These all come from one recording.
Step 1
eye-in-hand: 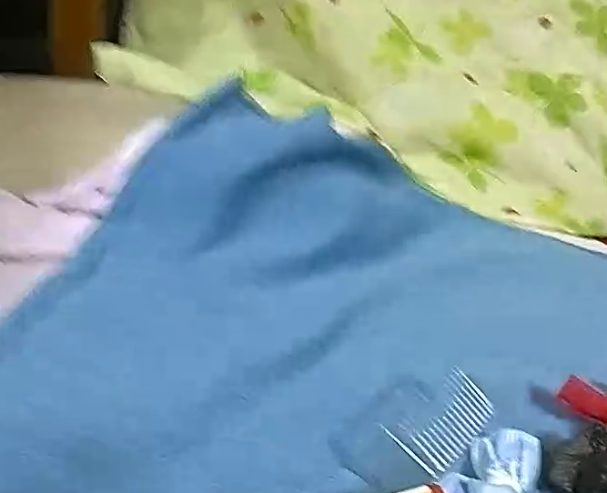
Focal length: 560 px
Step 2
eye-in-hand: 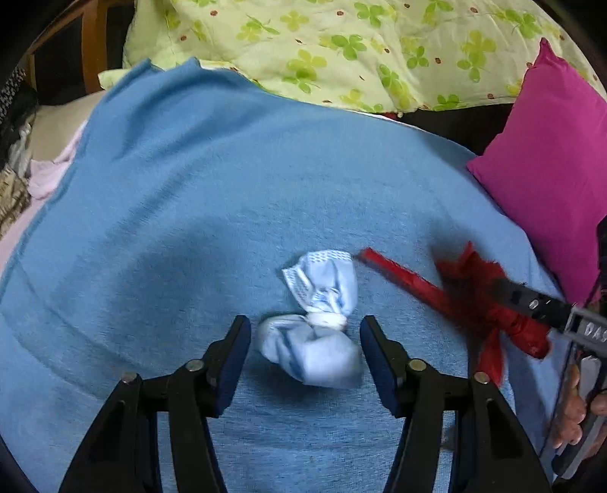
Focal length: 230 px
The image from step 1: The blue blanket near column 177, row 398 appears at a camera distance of 0.345 m.
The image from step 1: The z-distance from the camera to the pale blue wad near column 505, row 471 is 0.288 m.
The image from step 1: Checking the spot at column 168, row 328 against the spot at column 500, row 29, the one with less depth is the spot at column 168, row 328.
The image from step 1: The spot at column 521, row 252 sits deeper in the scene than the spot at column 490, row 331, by 0.162 m.
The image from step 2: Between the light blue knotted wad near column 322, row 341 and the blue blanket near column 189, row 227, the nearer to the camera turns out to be the light blue knotted wad.
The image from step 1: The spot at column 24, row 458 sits 0.284 m from the camera.
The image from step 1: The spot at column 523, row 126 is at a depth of 0.827 m.
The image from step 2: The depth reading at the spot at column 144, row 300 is 0.126 m.
